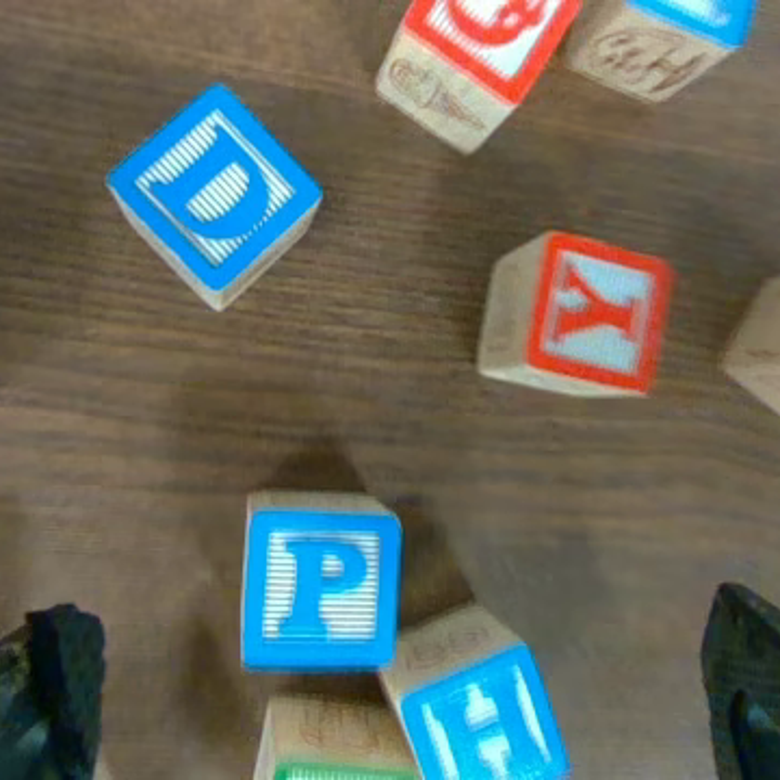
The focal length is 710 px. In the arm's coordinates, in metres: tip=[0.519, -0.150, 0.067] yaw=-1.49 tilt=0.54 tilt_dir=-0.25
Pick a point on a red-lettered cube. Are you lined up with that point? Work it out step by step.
Red-lettered cube: pixel (579, 291)
Where the gripper would land: (332, 573)
Error right in the image ≈ 0.053 m
Error up in the image ≈ 0.058 m
Image right, in the arm's axes = (cos(yaw), sin(yaw)) = (cos(-1.49), sin(-1.49)) = (0.081, -0.997)
Image up, in the arm's axes = (-sin(yaw), cos(yaw)) = (0.997, 0.081)
Move = error right × image right + error up × image up = 0.053 × (0.081, -0.997) + 0.058 × (0.997, 0.081) = (0.062, -0.048) m
New position = tip + move = (0.519, -0.150) + (0.062, -0.048) = (0.581, -0.198) m
Length of the move = √(0.062² + (-0.048)²) = 0.078 m
Lined up (within 0.02 m)? 0.078 ≥ 0.02, so no
